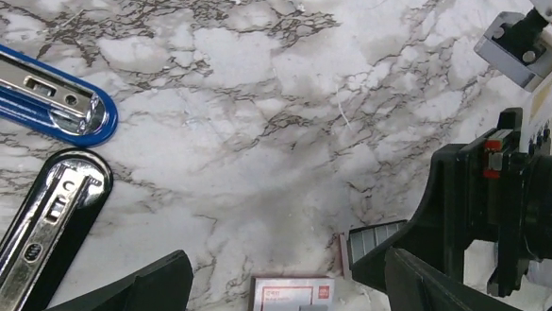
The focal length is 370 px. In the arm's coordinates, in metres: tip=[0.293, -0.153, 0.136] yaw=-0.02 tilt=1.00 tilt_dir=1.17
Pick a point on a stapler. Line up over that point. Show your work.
Stapler: pixel (47, 229)
Spot straight below the gripper: (205, 241)
Offset right in the image ≈ -0.089 m
Offset up in the image ≈ 0.010 m
Image right, in the arm's axes = (cos(yaw), sin(yaw)) = (cos(-0.02), sin(-0.02)) = (1.000, -0.020)
Image up, in the arm's axes = (-sin(yaw), cos(yaw)) = (0.020, 1.000)
Move = offset right · image right + offset up · image up = -0.089 · (1.000, -0.020) + 0.010 · (0.020, 1.000) = (-0.089, 0.012) m
Goal = tip + move = (0.293, -0.153) + (-0.089, 0.012) = (0.204, -0.141) m
Distance to move = √((-0.089)² + 0.012²) = 0.090 m
Lined up already (within 0.02 m)? 0.090 ≥ 0.02, so no
